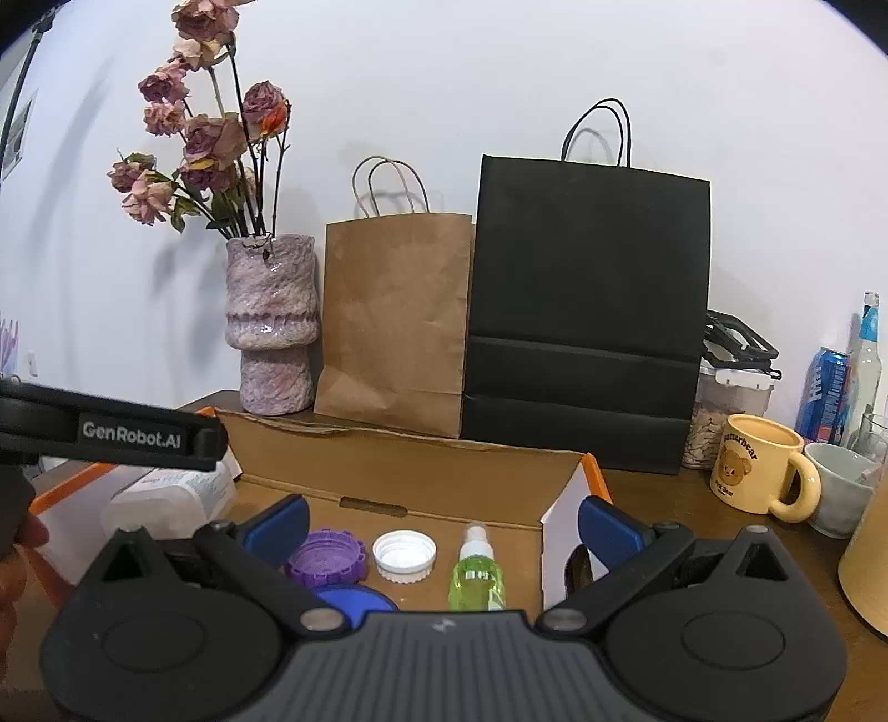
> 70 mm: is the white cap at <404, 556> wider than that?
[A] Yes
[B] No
[B] No
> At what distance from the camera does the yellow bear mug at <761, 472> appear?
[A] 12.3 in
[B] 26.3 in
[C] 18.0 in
[A] 12.3 in
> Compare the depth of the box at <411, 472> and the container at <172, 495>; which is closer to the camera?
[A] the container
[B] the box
[A] the container
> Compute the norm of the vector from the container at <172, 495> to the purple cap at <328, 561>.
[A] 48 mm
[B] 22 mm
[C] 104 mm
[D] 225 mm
[C] 104 mm
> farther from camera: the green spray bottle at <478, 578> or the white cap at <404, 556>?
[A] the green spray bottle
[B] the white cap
[B] the white cap
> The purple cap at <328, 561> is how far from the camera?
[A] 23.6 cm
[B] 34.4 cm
[A] 23.6 cm
